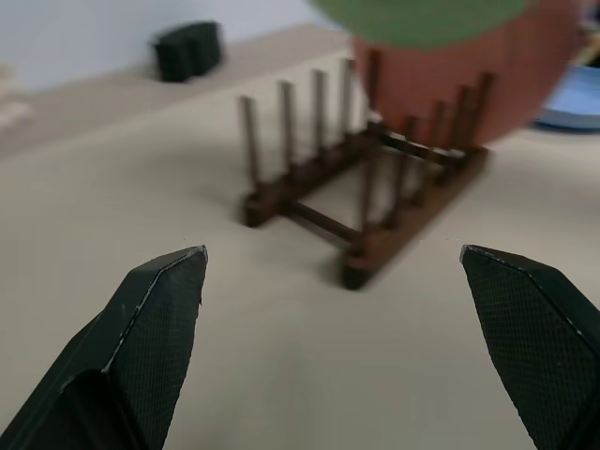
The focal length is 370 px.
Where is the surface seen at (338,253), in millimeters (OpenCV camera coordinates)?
(27, 18, 255)

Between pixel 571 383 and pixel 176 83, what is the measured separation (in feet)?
1.918

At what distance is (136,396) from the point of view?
63 millimetres

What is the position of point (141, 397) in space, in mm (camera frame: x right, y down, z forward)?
(-27, 30, 64)

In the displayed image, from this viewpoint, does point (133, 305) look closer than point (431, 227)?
Yes

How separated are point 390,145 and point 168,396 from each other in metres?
0.337

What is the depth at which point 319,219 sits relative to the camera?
0.267m

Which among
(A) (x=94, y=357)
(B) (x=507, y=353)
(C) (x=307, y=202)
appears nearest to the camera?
(A) (x=94, y=357)

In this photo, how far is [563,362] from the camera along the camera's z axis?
6.4cm

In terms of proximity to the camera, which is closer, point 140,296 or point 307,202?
point 140,296

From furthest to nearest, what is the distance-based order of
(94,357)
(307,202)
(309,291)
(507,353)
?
(307,202) > (309,291) > (507,353) > (94,357)

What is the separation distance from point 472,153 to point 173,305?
31.3 cm

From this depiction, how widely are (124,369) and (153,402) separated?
0.012m

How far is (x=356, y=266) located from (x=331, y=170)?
126mm

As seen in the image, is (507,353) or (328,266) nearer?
(507,353)

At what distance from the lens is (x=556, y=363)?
0.066 m

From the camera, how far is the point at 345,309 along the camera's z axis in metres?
0.216

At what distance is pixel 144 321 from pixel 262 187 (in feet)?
0.704

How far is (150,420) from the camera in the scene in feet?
0.218

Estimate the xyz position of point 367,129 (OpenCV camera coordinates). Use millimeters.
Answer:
(66, -94, 359)

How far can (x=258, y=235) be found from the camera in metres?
0.271

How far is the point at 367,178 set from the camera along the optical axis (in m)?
0.195

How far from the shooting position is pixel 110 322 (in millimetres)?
63
